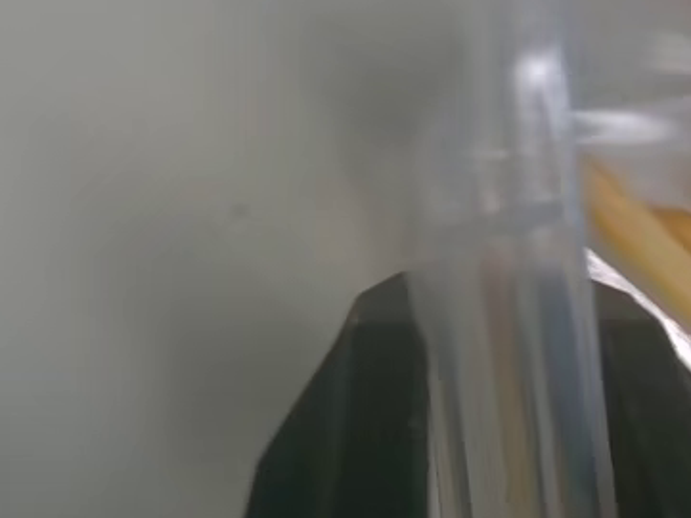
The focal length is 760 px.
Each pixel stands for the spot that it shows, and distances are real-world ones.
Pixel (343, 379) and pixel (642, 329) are 3 cm apart.
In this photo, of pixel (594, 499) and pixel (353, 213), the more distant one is pixel (353, 213).
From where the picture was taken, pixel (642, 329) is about 7 cm away.
